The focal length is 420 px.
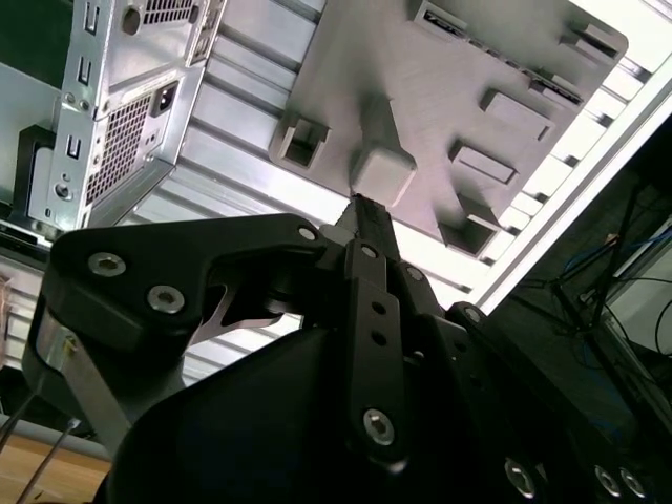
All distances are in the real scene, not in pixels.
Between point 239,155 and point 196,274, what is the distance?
0.308 metres

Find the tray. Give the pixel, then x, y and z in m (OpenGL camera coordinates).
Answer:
(441, 105), at (0.087, 0.117, -0.336)

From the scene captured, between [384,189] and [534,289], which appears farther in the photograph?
[534,289]

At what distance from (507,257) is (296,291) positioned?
35.6 centimetres

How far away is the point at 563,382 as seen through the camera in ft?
5.522

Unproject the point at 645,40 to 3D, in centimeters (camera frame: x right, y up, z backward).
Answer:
(23.4, 15.8, -31.1)

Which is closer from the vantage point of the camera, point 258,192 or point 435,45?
point 435,45

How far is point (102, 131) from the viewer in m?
0.198

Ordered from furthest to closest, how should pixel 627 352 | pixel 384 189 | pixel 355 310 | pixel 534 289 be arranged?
1. pixel 534 289
2. pixel 627 352
3. pixel 384 189
4. pixel 355 310

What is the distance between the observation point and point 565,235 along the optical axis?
4.358ft

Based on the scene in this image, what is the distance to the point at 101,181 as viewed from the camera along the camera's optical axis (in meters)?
0.264

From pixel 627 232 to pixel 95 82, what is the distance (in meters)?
1.498

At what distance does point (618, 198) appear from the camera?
1.253 m

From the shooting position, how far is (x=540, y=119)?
32.7 centimetres

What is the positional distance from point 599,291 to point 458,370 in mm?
1280

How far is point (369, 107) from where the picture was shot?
340 millimetres

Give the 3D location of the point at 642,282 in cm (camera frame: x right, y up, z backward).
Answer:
(94.6, -10.3, -126.5)

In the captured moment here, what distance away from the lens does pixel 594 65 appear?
0.314 m
